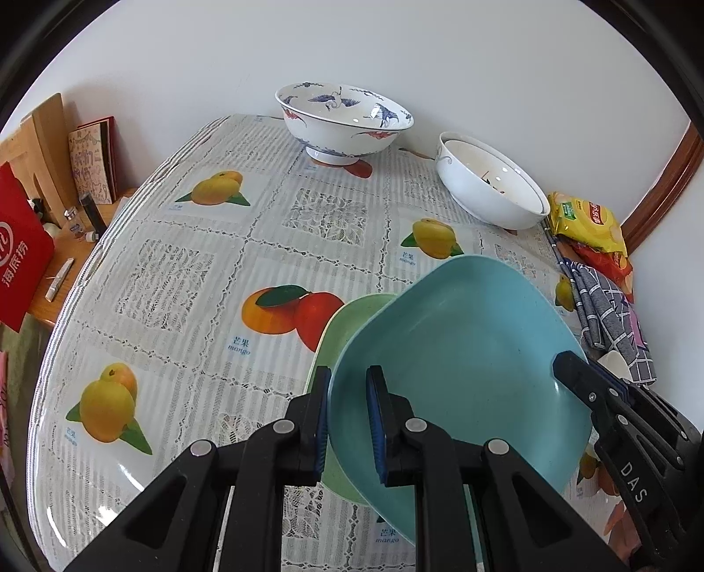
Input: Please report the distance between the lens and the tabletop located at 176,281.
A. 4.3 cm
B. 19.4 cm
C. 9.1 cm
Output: B
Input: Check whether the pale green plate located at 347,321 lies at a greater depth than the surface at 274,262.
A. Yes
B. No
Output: B
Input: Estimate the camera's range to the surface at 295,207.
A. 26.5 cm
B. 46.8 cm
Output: A
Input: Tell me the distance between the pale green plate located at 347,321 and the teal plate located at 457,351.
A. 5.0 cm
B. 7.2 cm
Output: B
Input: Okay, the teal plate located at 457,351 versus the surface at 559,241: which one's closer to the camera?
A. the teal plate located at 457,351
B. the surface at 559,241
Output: A
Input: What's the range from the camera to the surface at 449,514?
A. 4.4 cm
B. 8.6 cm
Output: A
